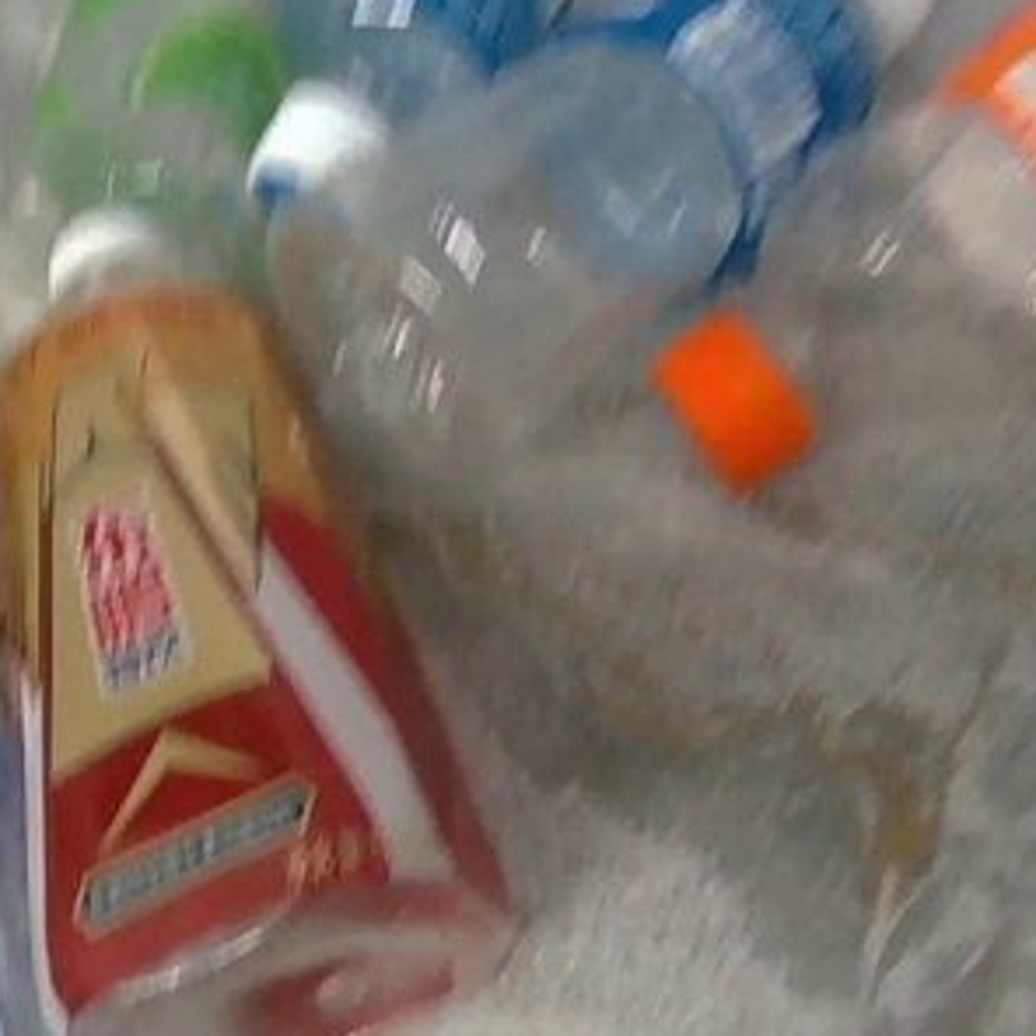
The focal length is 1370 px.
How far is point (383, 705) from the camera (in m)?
0.214
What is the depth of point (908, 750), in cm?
23.8
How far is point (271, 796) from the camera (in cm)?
19.7
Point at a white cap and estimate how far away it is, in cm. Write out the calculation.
Pixel: (320, 131)
Endpoints: (251, 170), (367, 99)
Apparent size = √((367 − 251)² + (170 − 99)²) = 136 px
Actual size ≈ 3.1 cm
Distance from the camera = focal length × actual size ÷ apparent size = 1370 × 3.1 ÷ 136 = 31.2 cm
